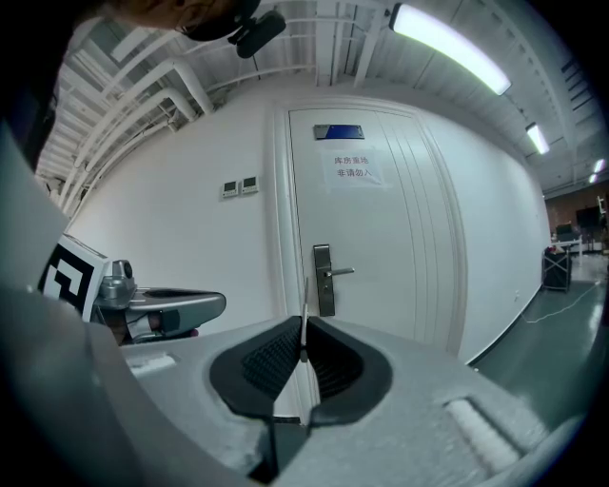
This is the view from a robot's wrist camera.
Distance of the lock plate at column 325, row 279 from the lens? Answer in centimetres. approximately 62.5 centimeters
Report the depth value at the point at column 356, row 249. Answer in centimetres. approximately 63.9 centimeters
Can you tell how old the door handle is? No, I can't tell the handle's age from what I see.
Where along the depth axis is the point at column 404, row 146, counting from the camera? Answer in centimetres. approximately 67.2 centimeters
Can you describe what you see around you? I'm facing a closed, light-coloured door in a white wall, with a paper notice in red Chinese characters and a small blue sign on it. My gripper's dark jaws are in front of me, and another gripper-like device with a black-and-white marker is on the left. Pipes and bright lights run along the ceiling, and a green floor stretches off to the right.
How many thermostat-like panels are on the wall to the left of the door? Two.
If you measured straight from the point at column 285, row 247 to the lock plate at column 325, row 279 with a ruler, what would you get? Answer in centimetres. approximately 22.6 centimeters
